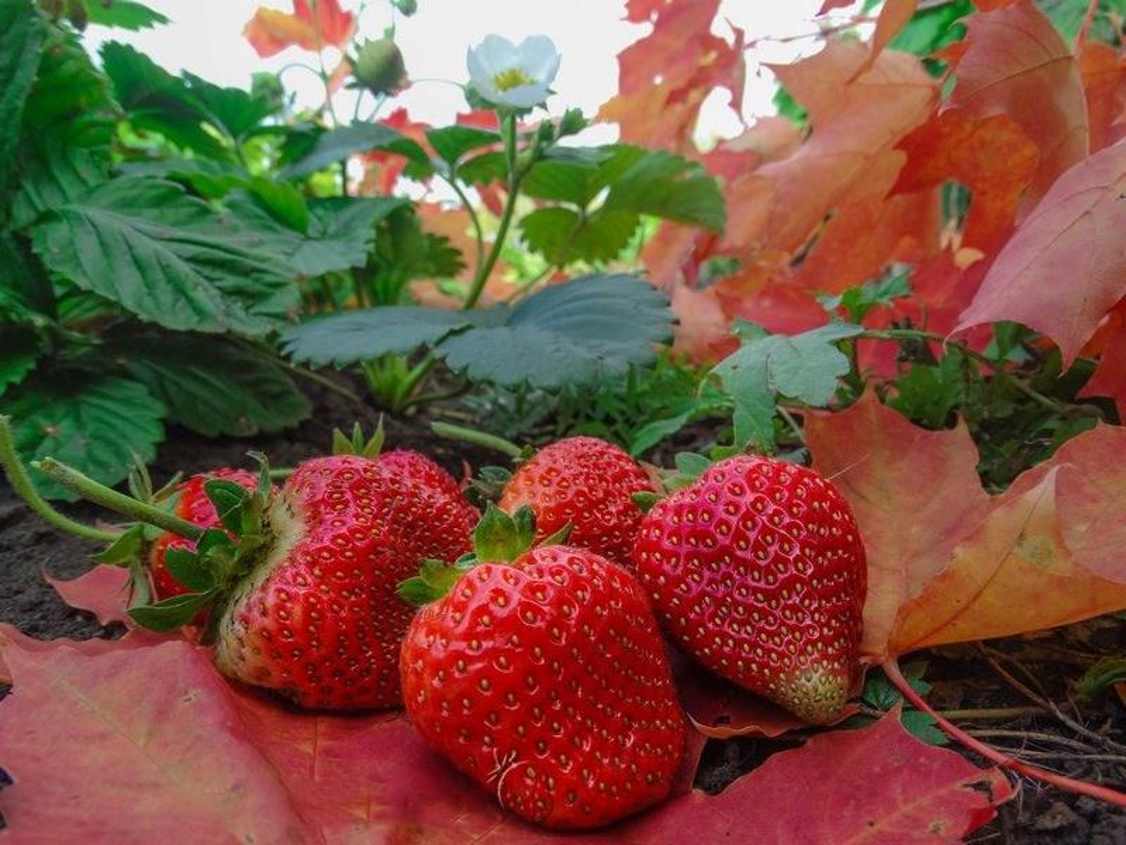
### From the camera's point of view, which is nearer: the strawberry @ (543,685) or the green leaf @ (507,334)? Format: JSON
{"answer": "strawberry"}

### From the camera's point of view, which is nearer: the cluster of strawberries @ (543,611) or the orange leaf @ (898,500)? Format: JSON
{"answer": "cluster of strawberries"}

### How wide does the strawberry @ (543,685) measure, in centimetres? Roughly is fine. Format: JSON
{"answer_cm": 4}

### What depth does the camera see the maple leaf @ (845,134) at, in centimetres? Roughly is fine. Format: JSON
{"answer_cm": 31}

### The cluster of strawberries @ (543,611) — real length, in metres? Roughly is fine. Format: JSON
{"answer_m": 0.11}

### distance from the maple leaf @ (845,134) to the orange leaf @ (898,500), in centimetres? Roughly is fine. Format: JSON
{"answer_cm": 9}

